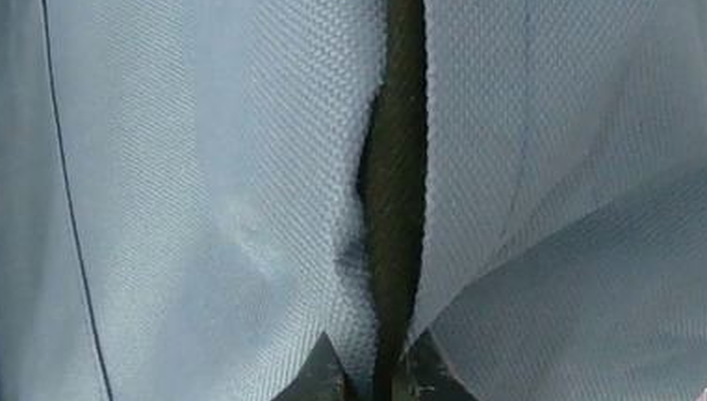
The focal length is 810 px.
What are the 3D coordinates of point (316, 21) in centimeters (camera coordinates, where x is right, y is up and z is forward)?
(-0.5, 2.4, 11.0)

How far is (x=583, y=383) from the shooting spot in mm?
151

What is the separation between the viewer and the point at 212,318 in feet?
0.573

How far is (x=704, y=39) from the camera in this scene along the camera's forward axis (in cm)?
14.2

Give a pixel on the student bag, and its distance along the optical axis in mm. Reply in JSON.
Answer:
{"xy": [164, 86], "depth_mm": 194}

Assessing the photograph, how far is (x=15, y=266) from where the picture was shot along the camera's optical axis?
0.792 ft

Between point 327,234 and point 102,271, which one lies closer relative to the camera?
point 327,234

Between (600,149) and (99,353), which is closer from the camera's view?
(600,149)

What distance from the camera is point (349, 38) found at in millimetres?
108

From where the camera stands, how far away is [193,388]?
183 mm

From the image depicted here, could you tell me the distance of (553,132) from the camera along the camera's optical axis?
0.117 metres

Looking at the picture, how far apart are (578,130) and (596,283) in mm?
37

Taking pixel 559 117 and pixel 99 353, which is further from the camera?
pixel 99 353

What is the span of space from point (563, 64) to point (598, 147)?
0.019m

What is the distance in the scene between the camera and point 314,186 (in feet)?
0.373

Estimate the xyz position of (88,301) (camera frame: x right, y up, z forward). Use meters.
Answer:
(-0.074, -0.028, 0.226)

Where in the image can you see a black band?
[394,30]

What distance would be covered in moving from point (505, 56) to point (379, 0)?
1.9 centimetres

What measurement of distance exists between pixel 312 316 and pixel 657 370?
0.081 metres
